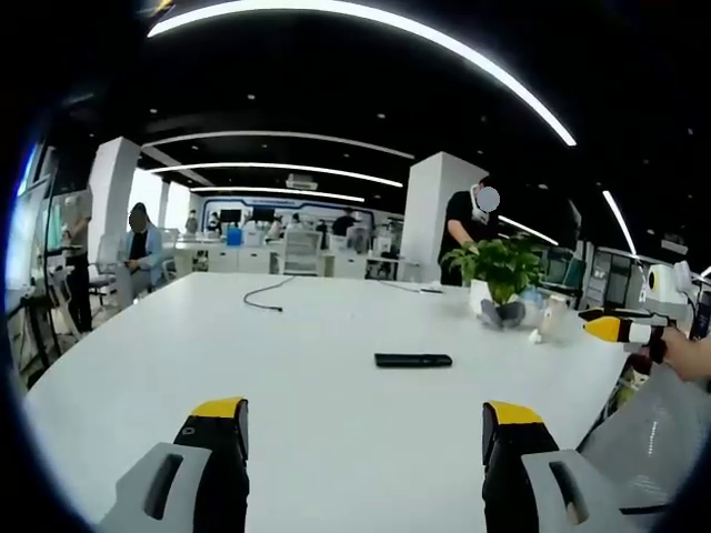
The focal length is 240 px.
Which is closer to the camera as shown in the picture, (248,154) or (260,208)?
(248,154)

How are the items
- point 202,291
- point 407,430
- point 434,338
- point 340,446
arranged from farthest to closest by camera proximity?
1. point 202,291
2. point 434,338
3. point 407,430
4. point 340,446

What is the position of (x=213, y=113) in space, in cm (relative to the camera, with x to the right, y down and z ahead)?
(-200.2, -223.0, 189.2)

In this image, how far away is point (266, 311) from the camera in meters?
0.60

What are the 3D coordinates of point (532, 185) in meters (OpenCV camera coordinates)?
(2.763, -1.708, 3.001)

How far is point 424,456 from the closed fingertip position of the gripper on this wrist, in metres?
0.17

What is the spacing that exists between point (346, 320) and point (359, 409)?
13.73 inches

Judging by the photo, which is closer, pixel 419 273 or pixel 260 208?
pixel 419 273

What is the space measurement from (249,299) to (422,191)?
10.450 ft

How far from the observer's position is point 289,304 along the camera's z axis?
685 mm

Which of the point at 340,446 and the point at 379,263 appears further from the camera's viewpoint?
the point at 379,263

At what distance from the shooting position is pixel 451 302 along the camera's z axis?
96.0 cm

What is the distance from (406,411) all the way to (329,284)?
0.81 meters

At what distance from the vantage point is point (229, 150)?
312.5 cm

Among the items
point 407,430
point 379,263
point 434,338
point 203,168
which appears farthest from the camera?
point 203,168

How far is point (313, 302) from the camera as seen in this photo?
28.92 inches

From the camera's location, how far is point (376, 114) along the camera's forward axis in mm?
2290

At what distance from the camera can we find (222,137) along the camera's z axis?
102.39 inches

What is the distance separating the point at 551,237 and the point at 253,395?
470.9 cm

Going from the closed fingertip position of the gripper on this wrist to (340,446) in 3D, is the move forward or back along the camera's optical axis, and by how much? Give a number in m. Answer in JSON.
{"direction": "forward", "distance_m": 0.089}

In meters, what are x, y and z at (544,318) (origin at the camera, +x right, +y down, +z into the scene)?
(0.554, 0.099, 0.587)

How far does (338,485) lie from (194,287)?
2.782ft

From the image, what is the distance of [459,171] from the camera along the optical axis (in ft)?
9.49

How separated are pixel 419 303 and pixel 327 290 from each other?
0.36 m

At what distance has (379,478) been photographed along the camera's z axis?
0.17m

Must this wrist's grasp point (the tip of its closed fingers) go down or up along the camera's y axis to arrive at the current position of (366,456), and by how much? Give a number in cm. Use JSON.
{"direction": "down", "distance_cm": 13.0}

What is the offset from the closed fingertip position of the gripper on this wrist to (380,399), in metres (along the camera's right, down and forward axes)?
(0.019, 0.111, 0.187)
